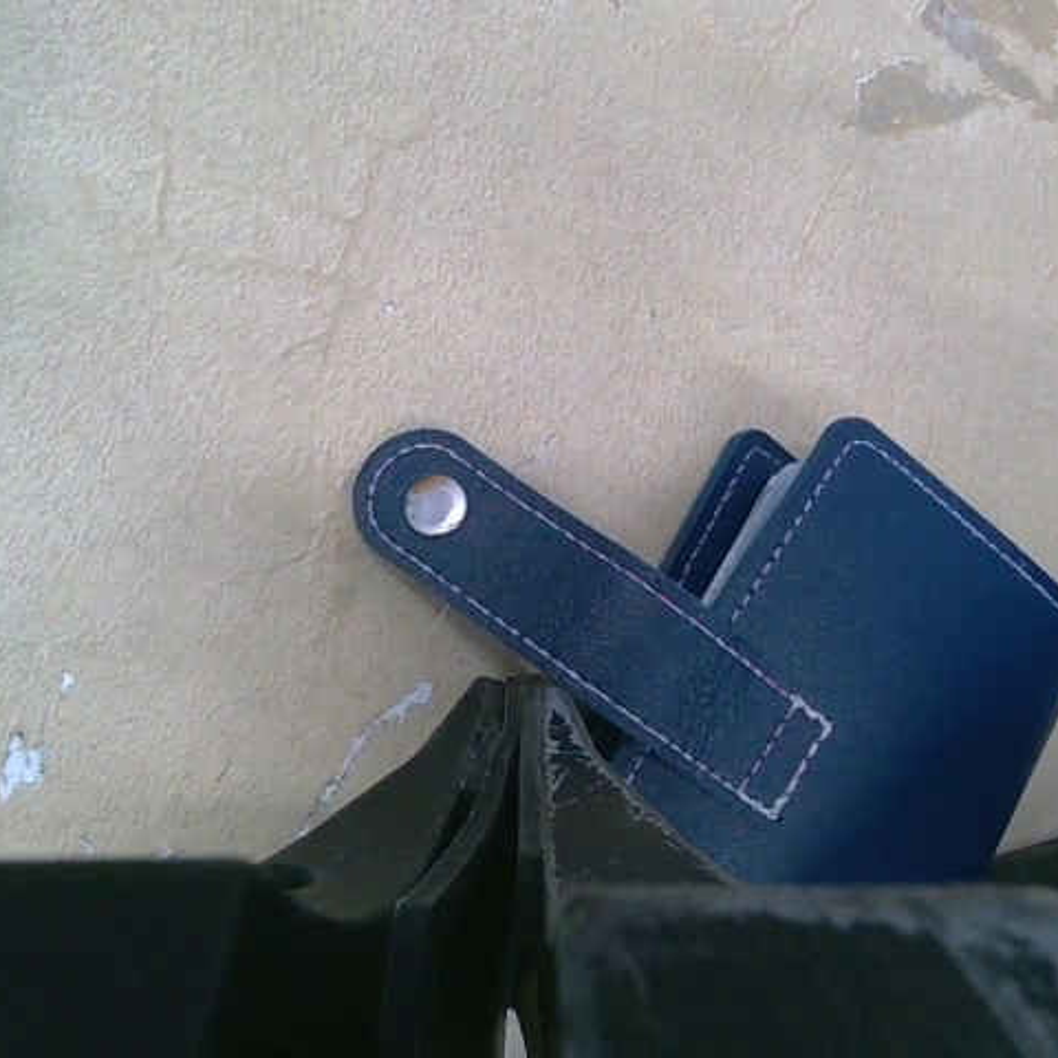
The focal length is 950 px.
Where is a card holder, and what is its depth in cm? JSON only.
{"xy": [832, 706], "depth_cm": 14.6}
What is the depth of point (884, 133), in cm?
18.5
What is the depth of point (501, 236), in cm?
15.5
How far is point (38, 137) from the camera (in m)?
0.130
